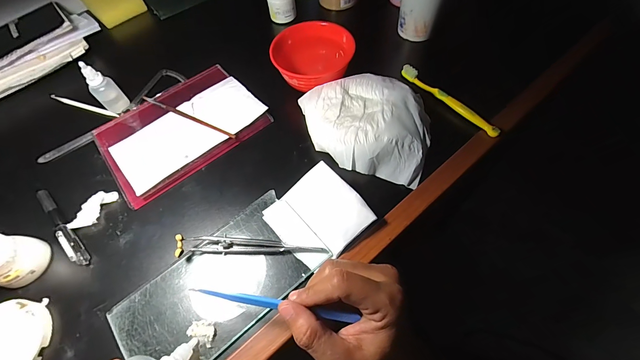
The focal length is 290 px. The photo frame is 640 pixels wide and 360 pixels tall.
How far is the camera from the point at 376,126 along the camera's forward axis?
33.3 centimetres

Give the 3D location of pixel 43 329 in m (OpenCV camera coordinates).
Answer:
(-0.261, 0.141, 0.279)

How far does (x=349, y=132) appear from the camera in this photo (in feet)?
1.102

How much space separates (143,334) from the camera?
0.901 ft

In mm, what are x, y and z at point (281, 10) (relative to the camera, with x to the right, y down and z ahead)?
(-64, -279, 486)

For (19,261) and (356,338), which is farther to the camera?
(19,261)

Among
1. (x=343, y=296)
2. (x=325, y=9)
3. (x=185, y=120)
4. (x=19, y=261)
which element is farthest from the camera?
(x=325, y=9)

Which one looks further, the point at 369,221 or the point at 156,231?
the point at 156,231

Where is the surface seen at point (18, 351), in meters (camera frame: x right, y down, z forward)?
(-0.274, 0.156, 0.268)

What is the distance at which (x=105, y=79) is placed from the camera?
394 mm

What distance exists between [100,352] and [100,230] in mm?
129

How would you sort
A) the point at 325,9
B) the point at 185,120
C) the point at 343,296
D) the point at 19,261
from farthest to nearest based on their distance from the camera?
the point at 325,9, the point at 185,120, the point at 19,261, the point at 343,296

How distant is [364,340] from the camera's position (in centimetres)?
21.8

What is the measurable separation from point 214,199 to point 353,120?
18.7 centimetres

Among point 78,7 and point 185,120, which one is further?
point 78,7

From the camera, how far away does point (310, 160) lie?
14.26 inches

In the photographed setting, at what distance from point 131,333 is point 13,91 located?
0.442 meters

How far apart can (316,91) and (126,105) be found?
0.284m

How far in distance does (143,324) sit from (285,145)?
0.240 metres

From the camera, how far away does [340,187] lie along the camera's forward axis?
0.326 m

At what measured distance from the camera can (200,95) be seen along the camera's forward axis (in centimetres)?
41.4

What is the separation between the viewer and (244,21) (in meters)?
0.571

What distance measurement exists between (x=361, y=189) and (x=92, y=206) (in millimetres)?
313
